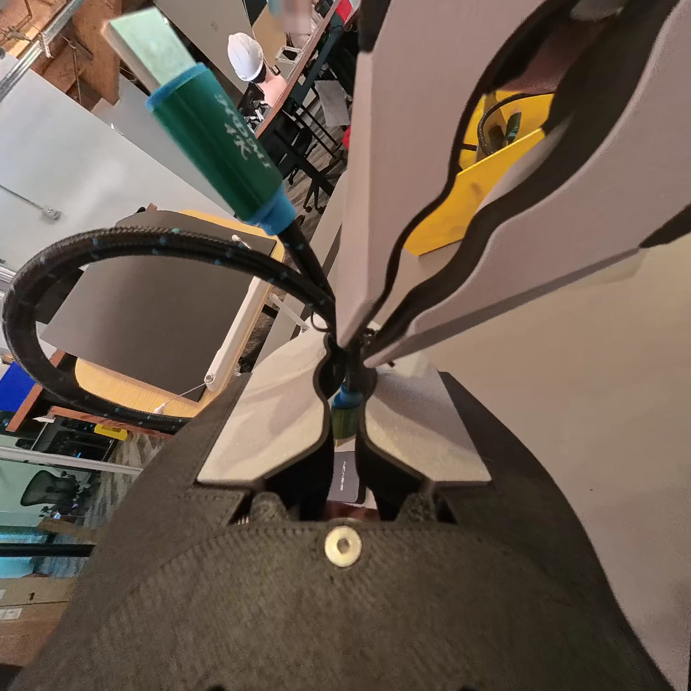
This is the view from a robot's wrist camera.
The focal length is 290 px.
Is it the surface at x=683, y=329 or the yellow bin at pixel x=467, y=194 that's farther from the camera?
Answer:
yellow bin at pixel x=467, y=194
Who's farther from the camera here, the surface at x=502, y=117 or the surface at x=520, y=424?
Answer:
surface at x=502, y=117
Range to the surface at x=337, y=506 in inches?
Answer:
14
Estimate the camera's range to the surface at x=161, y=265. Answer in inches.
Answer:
19
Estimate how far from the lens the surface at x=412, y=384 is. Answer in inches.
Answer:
3
